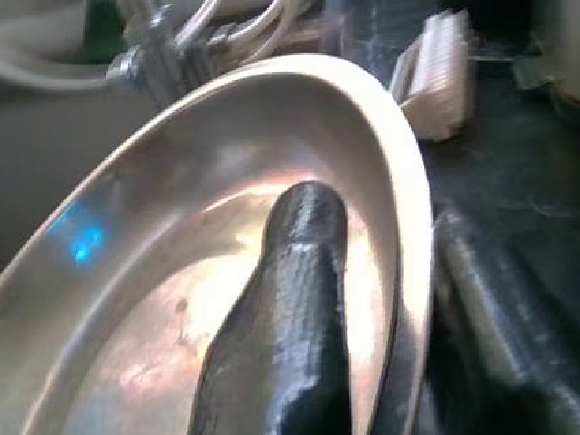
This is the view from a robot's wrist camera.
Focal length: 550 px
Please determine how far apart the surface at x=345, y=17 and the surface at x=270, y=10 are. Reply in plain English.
Around 107 mm, point to point.

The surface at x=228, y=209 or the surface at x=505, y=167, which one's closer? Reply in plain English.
That's the surface at x=228, y=209.

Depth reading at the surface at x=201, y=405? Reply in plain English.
Roughly 61 mm from the viewpoint.

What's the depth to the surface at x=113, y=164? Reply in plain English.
It's 208 mm away.

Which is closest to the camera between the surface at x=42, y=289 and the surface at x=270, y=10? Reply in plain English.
It's the surface at x=42, y=289.

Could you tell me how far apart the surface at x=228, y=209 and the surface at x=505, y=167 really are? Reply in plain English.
Somewhere around 116 mm.

